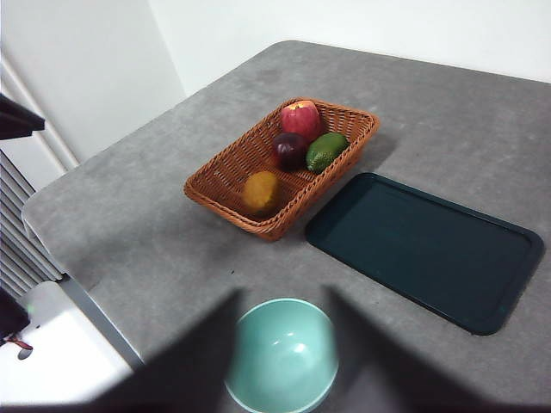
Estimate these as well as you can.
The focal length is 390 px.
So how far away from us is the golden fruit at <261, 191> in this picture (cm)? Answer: 55.2cm.
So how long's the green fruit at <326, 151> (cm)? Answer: 7.7cm.
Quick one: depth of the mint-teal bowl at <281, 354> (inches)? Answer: 17.0in.
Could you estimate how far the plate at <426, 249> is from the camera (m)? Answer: 0.497m.
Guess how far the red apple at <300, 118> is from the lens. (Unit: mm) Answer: 643mm.
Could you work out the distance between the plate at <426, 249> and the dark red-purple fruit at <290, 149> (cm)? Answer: 25.1cm.
